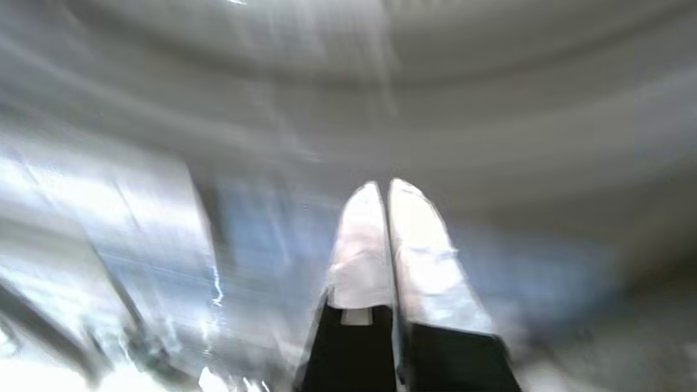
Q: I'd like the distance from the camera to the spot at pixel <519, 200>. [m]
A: 0.242
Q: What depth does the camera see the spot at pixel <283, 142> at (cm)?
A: 23.8
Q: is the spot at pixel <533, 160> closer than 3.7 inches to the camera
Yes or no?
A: no
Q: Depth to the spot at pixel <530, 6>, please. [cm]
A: 17.4
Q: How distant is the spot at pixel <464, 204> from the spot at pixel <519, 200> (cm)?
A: 3.1
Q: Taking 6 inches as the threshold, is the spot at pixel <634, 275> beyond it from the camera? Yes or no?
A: yes
